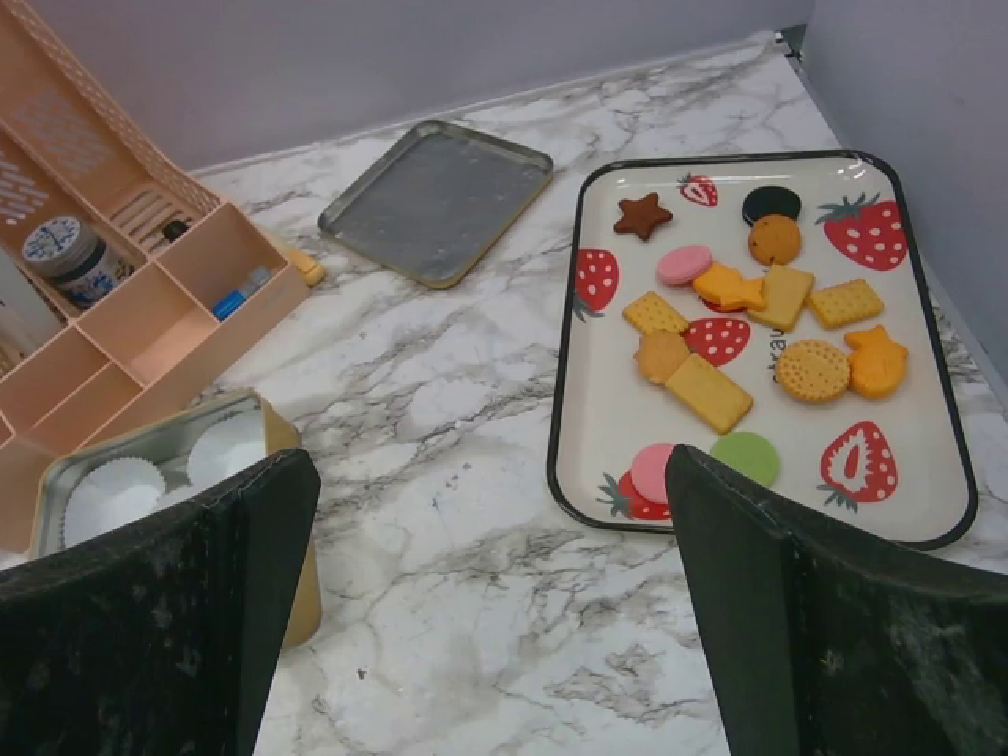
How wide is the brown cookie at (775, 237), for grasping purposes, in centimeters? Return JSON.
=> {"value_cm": 4.0}
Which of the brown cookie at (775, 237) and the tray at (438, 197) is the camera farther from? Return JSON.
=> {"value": "tray"}
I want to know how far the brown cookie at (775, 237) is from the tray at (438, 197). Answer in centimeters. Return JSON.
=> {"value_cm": 32.1}
